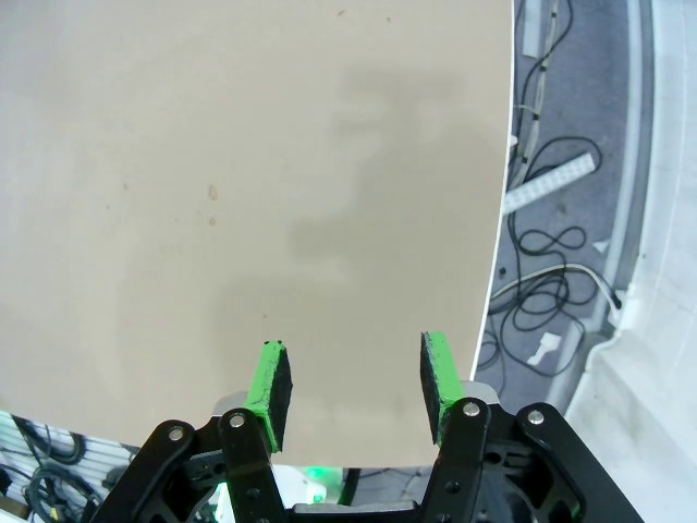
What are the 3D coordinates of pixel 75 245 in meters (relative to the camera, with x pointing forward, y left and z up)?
(0.292, 0.244, 0.021)

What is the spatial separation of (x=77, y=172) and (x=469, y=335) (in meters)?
0.366

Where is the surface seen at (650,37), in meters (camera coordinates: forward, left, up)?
(0.941, -1.099, 0.843)

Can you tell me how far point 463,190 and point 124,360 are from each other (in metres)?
0.342

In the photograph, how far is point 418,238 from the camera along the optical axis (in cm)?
29.9

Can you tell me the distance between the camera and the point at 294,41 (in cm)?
24.4

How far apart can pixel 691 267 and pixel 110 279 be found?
1412 mm

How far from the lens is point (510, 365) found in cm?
139.1

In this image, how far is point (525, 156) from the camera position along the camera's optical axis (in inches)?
44.26

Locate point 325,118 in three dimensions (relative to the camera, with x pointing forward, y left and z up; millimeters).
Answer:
(265, 17, 107)

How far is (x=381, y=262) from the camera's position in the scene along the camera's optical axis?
0.305 meters

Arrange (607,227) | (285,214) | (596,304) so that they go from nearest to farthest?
(285,214)
(607,227)
(596,304)

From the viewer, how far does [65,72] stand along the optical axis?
0.238 metres

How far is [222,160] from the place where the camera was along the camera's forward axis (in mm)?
273

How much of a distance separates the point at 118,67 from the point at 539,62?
119.5 centimetres

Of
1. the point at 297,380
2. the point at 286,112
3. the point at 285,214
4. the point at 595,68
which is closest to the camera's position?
the point at 286,112

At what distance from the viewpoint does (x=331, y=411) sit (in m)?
0.358

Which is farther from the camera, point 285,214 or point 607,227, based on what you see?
point 607,227

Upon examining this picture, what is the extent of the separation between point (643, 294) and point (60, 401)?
159.7 centimetres

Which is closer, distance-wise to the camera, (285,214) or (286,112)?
(286,112)

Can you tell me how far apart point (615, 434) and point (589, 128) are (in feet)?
3.600

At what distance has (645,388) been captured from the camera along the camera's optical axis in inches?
41.00

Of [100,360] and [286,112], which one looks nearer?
[286,112]
